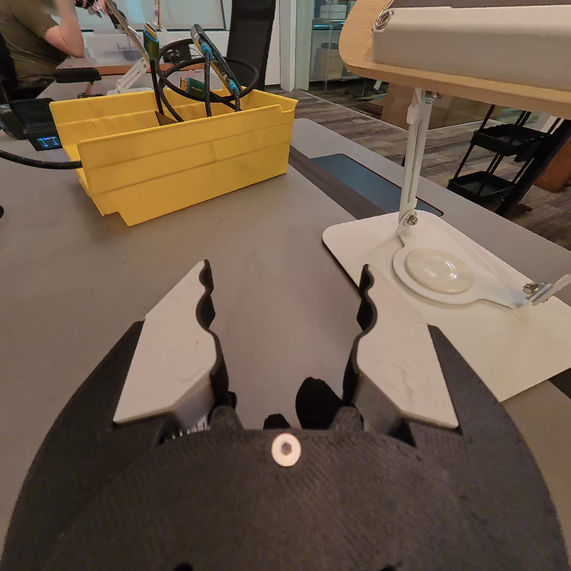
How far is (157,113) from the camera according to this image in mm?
387

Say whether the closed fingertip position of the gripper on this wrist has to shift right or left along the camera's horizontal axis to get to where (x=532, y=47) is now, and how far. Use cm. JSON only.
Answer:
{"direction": "right", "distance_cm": 10.8}

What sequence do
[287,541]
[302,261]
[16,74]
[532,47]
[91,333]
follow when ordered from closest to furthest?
1. [287,541]
2. [532,47]
3. [91,333]
4. [302,261]
5. [16,74]

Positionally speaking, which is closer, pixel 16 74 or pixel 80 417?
pixel 80 417

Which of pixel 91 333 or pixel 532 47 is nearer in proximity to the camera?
pixel 532 47

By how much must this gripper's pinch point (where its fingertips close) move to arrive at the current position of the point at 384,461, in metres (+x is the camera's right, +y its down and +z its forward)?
(0.019, 0.050, -0.104)

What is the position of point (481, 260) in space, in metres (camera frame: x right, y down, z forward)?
(0.213, -0.027, 0.260)

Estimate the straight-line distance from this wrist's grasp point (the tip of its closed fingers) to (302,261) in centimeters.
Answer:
11.5

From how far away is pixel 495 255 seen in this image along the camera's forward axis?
272mm

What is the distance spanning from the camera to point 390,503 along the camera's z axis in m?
0.043

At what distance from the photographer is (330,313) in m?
0.219

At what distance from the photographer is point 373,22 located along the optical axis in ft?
0.609

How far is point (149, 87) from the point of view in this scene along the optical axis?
1081 mm

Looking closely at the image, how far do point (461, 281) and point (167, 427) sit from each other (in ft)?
0.861

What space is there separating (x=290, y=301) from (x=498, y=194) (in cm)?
209.0

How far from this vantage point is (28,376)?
0.585 ft

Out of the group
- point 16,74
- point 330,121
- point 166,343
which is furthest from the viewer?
point 330,121

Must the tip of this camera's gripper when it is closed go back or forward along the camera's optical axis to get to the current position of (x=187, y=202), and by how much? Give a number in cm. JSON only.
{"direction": "forward", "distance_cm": 18.7}

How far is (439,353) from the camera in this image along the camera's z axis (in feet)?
0.251

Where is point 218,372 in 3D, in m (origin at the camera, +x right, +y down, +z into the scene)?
(-0.020, 0.026, 0.072)

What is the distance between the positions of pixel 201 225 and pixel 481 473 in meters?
0.325

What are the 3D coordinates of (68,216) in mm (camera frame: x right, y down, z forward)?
(-296, -93, 326)

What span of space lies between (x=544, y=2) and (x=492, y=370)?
8.30 inches

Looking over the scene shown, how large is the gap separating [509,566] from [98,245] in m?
0.368

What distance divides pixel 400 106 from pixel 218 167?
3.420m

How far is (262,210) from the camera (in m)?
0.338

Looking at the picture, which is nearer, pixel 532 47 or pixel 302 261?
pixel 532 47
